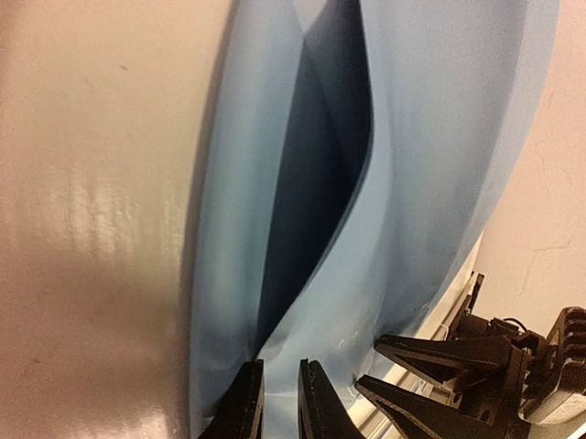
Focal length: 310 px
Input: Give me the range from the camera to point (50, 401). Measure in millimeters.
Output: 46 millimeters.
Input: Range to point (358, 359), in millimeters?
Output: 166 millimeters.
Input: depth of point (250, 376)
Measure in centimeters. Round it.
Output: 8 centimeters.
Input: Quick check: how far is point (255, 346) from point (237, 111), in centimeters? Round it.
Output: 7 centimeters.
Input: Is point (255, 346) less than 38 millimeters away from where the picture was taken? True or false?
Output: False.
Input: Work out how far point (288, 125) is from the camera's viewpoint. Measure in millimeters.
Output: 80 millimeters.
